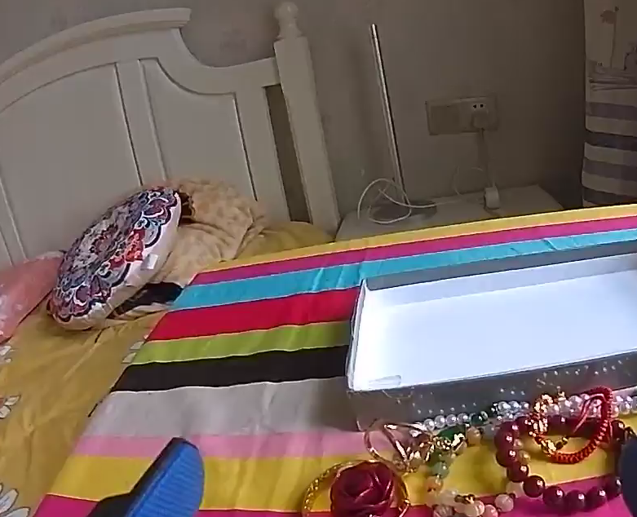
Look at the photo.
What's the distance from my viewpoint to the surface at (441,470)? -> Roughly 25.8 cm
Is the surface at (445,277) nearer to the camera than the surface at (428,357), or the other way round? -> The surface at (428,357)
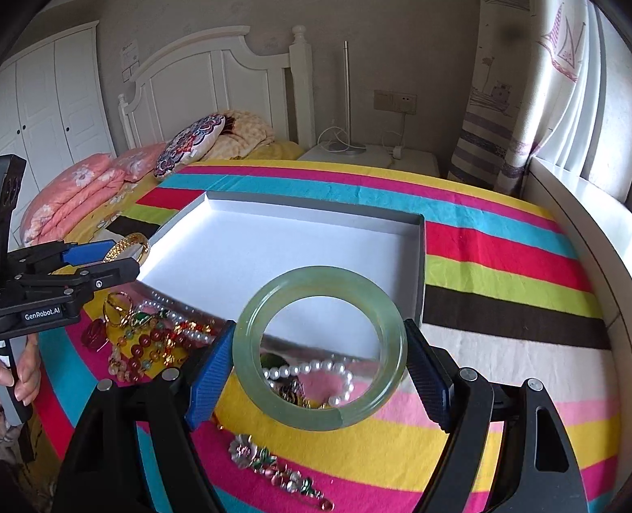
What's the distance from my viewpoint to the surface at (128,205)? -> Roughly 80.6 cm
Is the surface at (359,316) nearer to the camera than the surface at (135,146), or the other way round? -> The surface at (359,316)
